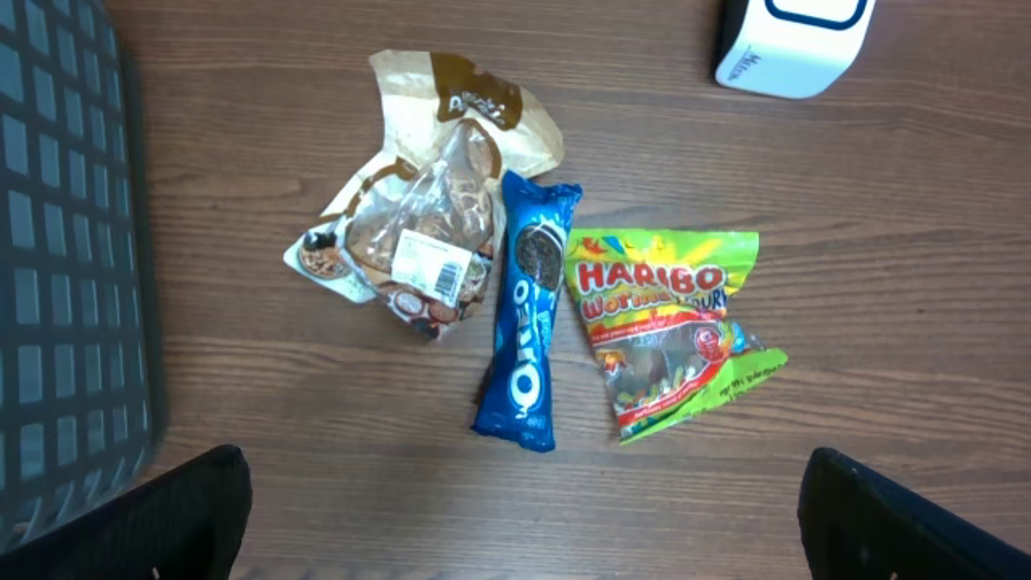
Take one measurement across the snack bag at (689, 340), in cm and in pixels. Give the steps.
Actual span ≈ 14.0 cm
Endpoints: (653, 231), (712, 409)
Apparent span = √((712 - 653)² + (409 - 231)²) = 188 px
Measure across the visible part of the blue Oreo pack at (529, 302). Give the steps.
Actual span ≈ 18.0 cm
Endpoints: (513, 440), (544, 188)
Apparent span = √((544 - 513)² + (440 - 188)²) = 254 px
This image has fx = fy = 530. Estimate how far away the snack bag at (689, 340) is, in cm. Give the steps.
Distance = focal length × actual span / apparent span = 530 × 14.0 / 188 = 39.5 cm
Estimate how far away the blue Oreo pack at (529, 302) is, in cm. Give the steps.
Distance = focal length × actual span / apparent span = 530 × 18.0 / 254 = 37.6 cm
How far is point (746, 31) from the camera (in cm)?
37.0
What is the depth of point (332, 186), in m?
0.40
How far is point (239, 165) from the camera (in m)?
0.40
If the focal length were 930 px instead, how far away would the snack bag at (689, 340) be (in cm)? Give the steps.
Distance = focal length × actual span / apparent span = 930 × 14.0 / 188 = 69.3 cm
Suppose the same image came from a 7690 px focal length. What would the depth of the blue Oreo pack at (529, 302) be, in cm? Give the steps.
Distance = focal length × actual span / apparent span = 7690 × 18.0 / 254 = 545.0 cm
